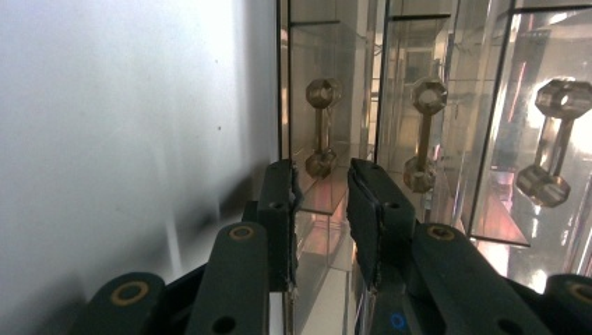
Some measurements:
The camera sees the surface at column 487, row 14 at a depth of 0.09 m.
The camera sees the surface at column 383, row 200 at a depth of 0.07 m.
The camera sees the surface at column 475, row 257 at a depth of 0.06 m.
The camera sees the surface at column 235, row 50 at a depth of 0.09 m.
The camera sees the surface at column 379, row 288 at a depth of 0.07 m.
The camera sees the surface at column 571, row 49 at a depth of 0.08 m.
